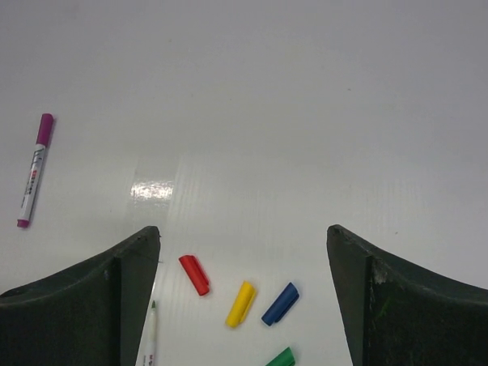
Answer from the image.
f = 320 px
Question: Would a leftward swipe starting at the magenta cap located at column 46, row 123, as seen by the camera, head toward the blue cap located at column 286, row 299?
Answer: no

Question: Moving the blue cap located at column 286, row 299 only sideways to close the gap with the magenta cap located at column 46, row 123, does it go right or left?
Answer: left

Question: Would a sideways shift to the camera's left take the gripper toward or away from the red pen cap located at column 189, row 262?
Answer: toward

